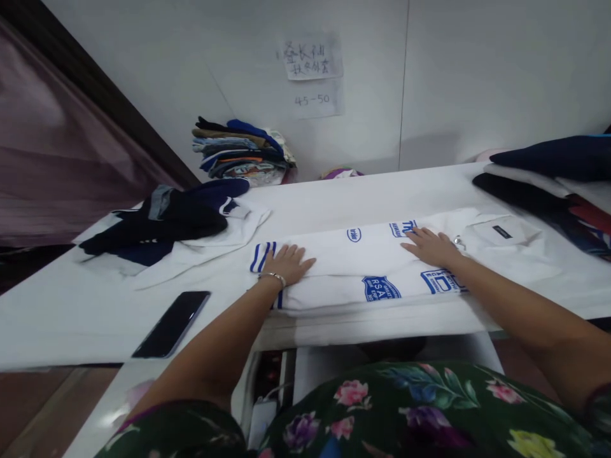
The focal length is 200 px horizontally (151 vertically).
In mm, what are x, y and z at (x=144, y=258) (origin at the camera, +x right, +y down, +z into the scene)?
(-446, 113, 676)

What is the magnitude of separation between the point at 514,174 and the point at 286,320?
79.0 cm

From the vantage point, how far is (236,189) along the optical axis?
3.048 feet

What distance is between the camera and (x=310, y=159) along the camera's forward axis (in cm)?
151.1

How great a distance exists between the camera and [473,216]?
1.496ft

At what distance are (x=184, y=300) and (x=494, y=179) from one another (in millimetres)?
1034

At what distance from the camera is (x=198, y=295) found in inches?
21.19

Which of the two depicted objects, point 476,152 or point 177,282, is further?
point 476,152

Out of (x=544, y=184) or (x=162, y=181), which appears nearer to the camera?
(x=544, y=184)

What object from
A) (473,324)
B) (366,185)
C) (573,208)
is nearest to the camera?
(473,324)

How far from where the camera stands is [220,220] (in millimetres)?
680

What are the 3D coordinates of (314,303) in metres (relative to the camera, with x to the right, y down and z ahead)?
(0.019, 0.192, 0.389)

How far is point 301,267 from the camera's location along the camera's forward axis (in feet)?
1.55

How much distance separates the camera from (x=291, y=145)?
1.42 meters

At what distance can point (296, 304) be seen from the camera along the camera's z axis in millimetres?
400

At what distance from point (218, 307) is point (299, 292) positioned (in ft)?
0.66

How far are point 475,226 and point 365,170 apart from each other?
123.3cm

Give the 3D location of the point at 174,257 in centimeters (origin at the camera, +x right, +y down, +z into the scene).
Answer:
(-36.3, 10.8, 65.9)

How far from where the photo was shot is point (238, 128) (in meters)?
1.25

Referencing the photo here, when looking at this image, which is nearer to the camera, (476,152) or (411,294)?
(411,294)

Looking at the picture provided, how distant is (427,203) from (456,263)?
312 mm

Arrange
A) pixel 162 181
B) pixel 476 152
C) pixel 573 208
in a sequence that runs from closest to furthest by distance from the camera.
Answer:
pixel 573 208 < pixel 476 152 < pixel 162 181

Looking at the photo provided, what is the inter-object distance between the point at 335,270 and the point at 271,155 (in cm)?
102.8
